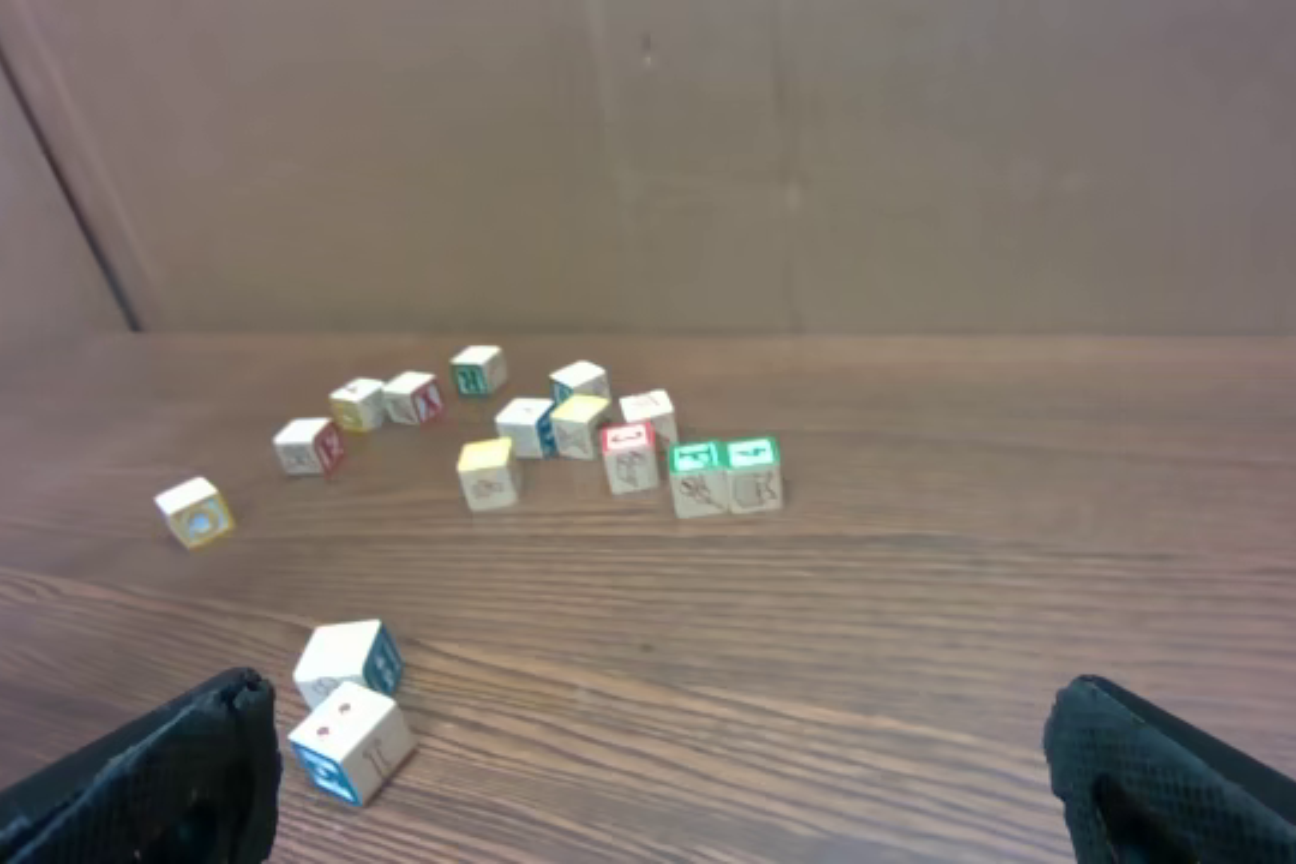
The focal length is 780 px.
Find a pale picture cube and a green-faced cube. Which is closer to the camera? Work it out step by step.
Pale picture cube: at (349, 742), depth ~ 29.4 cm
Green-faced cube: at (754, 483), depth ~ 42.7 cm
Compare the depths: 29.4 < 42.7
Answer: pale picture cube
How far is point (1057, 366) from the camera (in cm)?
53.3
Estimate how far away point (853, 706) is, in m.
0.31
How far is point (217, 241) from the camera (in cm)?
83.5
